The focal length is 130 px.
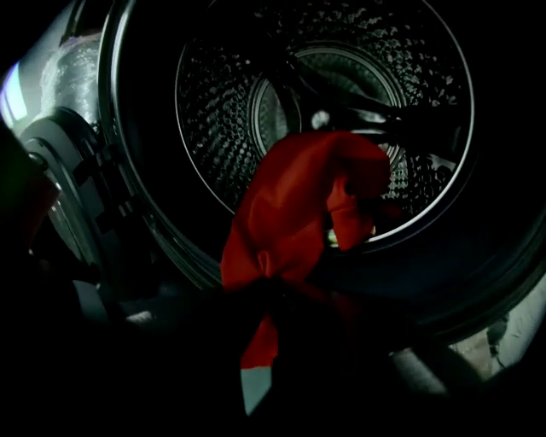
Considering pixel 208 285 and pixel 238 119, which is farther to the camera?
pixel 238 119

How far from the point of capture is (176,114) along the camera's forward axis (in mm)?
130

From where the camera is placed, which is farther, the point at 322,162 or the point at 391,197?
the point at 391,197

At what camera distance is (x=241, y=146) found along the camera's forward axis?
39.2 cm

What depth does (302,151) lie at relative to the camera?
11.6cm

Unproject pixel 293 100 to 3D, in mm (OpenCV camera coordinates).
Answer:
(70, -362, 319)

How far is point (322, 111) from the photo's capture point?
0.346 meters

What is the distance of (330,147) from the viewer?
10.4 centimetres

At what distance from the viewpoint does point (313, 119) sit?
0.376 meters

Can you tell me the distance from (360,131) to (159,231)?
553 millimetres

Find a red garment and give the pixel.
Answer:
(295,205)

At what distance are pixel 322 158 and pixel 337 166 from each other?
20 mm

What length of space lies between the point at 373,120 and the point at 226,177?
0.477 m

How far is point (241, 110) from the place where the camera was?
0.349 m

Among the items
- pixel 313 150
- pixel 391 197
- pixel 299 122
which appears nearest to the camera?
pixel 313 150

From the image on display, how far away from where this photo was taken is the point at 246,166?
40.9 cm

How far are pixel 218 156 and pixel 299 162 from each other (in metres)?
0.290

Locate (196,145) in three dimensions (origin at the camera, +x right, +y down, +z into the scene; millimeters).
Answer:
(-181, -172, 264)
